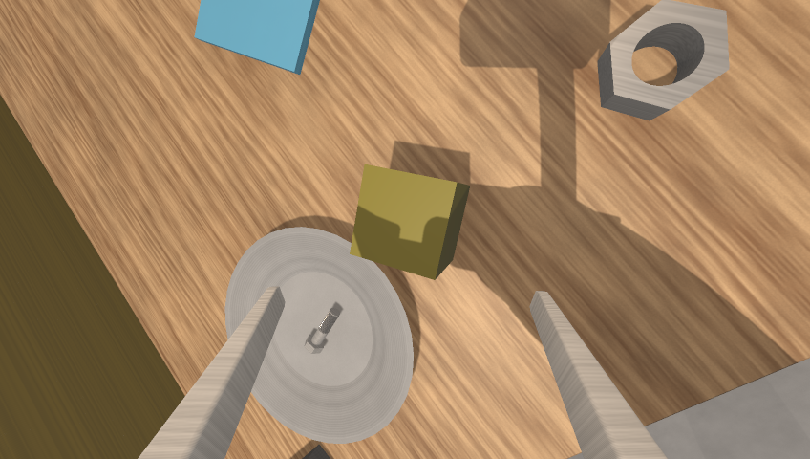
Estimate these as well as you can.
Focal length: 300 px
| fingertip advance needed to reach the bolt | 5 centimetres. |
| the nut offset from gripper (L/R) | 12 centimetres to the right. |
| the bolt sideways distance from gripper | 6 centimetres to the left. |
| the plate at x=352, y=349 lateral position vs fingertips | 4 centimetres to the left. |
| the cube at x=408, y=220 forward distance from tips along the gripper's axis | 5 centimetres. |
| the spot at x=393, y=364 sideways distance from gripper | 1 centimetre to the left. |
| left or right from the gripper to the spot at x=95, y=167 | Left. |
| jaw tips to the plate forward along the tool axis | 5 centimetres. |
